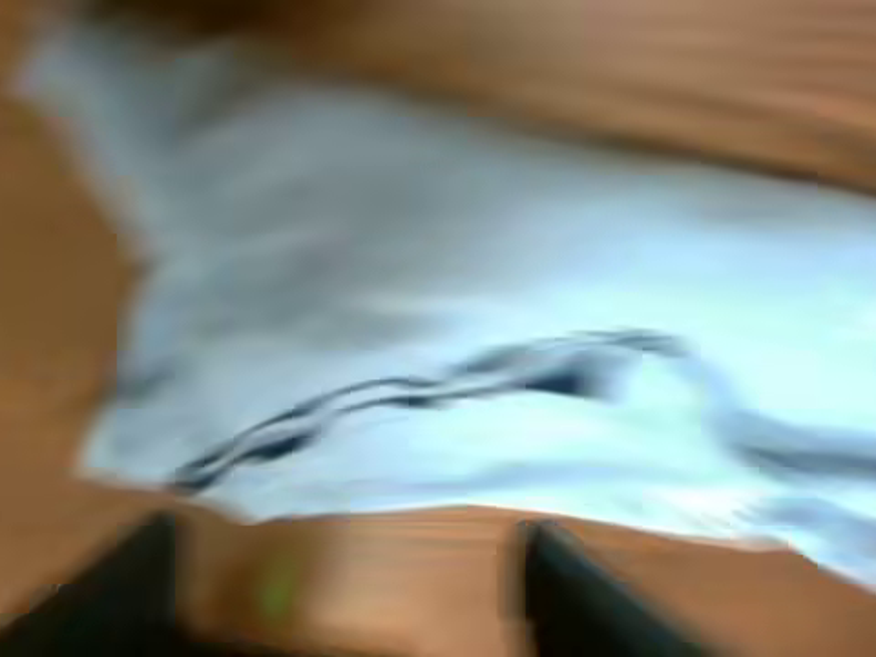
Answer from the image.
my fingertips and the cloth near x=380, y=239, less than 30 cm apart? Yes or no? -> yes
